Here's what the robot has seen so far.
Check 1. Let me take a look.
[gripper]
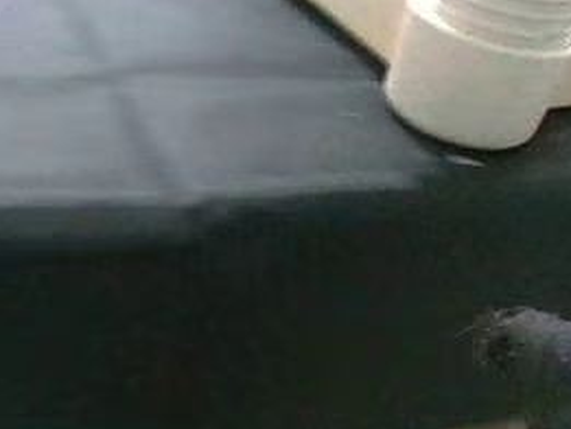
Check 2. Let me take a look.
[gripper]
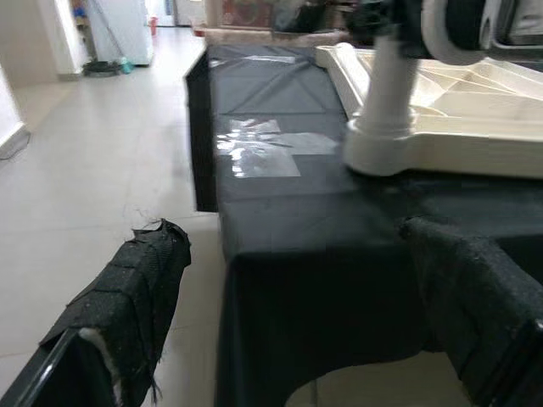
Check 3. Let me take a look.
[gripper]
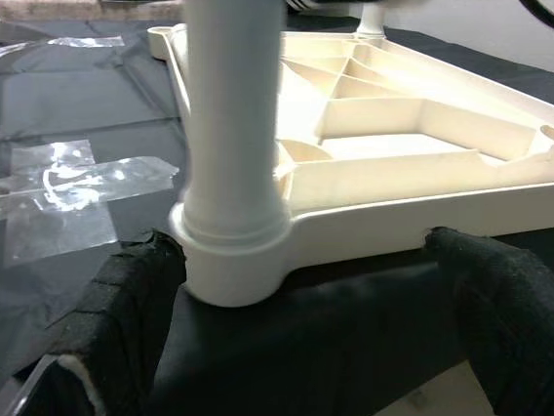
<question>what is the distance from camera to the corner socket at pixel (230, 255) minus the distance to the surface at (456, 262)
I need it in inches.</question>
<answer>3.3 inches.</answer>
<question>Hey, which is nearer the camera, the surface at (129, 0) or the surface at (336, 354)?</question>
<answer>The surface at (336, 354).</answer>
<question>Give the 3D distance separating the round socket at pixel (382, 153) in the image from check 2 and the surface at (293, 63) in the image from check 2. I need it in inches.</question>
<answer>18.7 inches.</answer>
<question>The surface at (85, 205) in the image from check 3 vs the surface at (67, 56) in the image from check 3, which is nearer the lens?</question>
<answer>The surface at (85, 205) in the image from check 3.</answer>
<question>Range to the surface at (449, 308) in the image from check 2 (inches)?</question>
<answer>3.1 inches.</answer>
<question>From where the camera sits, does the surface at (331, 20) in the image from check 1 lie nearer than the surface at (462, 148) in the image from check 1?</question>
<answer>No.</answer>
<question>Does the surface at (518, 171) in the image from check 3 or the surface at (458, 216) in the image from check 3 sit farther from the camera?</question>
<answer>The surface at (518, 171) in the image from check 3.</answer>
